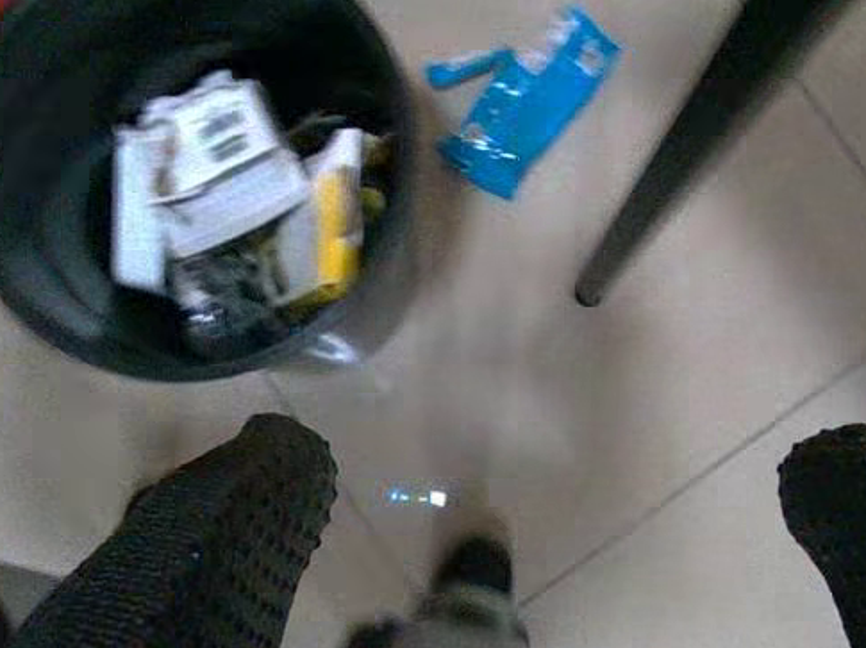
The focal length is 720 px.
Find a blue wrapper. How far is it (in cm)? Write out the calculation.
Position in the image: (529, 102)
Edges: (447, 159), (569, 8)
Size in the image = sqrt((569 - 447)^2 + (159 - 8)^2) = 194 px
True size ≈ 17.9 cm
Depth = focal length * true size / size in the image = 720 * 17.9 / 194 = 66.4 cm
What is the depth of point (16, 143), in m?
0.424
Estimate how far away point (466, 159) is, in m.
0.636
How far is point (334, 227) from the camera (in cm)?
48.4
